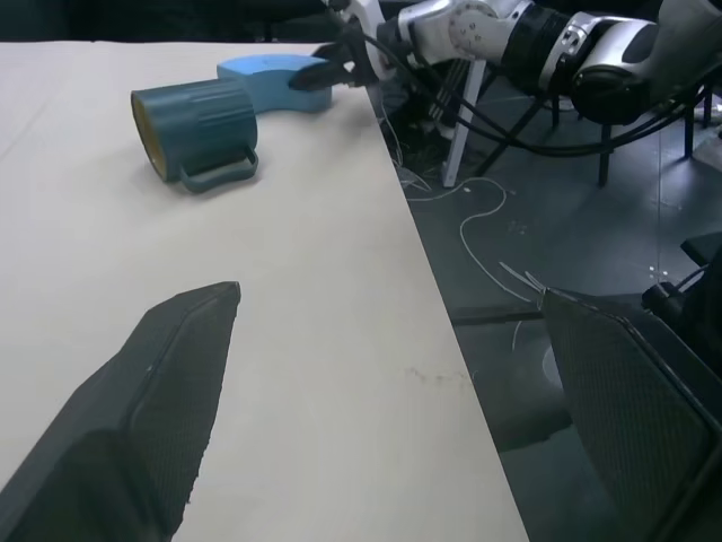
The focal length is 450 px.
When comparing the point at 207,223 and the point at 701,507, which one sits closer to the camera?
the point at 701,507

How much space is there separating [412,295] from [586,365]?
10.14 inches

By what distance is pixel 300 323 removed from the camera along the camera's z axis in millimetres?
312

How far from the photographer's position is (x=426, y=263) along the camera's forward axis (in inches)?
14.37

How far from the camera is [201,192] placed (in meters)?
0.41

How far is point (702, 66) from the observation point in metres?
0.30

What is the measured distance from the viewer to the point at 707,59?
0.981 feet

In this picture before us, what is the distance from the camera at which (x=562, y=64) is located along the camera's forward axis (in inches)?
14.27

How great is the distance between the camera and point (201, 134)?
0.39 meters

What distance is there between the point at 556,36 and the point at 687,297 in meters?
0.28

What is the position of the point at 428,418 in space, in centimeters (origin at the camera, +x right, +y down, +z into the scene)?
(4.1, 8.8, 26.8)

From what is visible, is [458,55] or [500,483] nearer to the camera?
[500,483]

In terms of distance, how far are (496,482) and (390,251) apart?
193mm

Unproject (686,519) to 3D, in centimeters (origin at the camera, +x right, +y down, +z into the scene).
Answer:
(4.5, 3.4, 6.0)

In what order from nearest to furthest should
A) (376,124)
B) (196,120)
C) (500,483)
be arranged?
(500,483)
(196,120)
(376,124)

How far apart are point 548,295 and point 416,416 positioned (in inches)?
7.23

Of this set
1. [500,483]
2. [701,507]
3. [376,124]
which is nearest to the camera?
[701,507]

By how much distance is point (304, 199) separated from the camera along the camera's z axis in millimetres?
417

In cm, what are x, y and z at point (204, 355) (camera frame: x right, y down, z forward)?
(-2.8, 1.5, 7.9)

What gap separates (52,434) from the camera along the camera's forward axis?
5.7 centimetres

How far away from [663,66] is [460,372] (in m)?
0.26

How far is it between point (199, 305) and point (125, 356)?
17mm
